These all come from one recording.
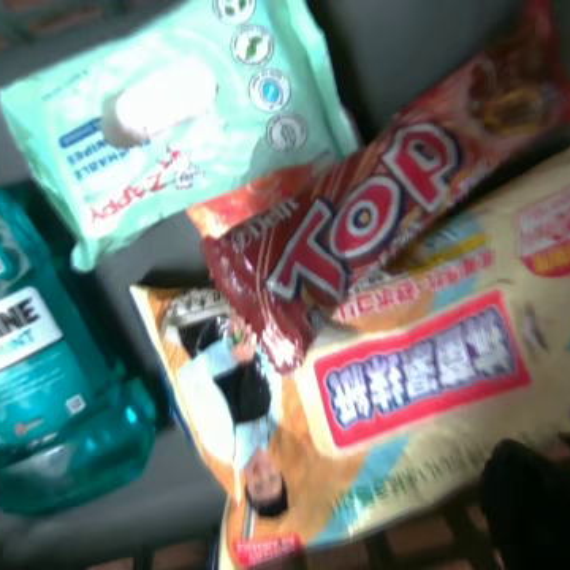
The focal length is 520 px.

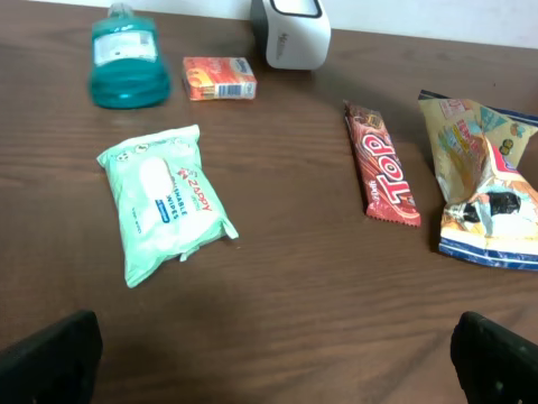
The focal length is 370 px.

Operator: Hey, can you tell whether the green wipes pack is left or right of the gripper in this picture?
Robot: left
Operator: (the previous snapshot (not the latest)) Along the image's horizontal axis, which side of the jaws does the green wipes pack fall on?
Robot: left
